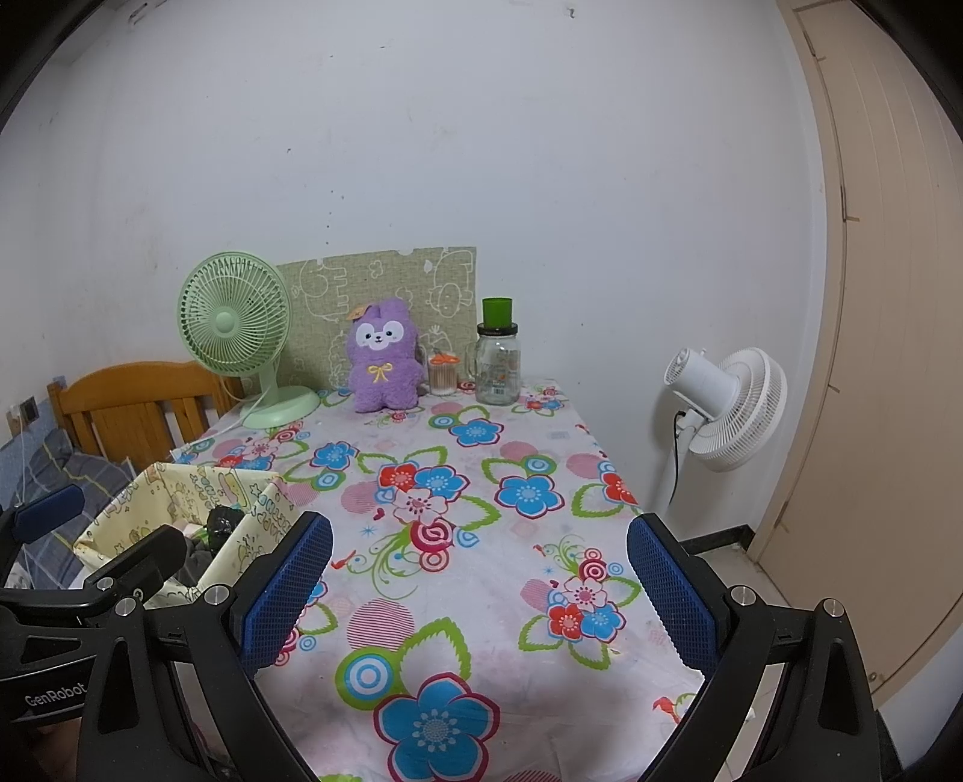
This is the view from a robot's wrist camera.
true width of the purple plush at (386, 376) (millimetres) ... 126
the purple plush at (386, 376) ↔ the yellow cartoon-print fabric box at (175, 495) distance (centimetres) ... 41
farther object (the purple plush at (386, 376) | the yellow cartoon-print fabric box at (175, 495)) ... purple plush
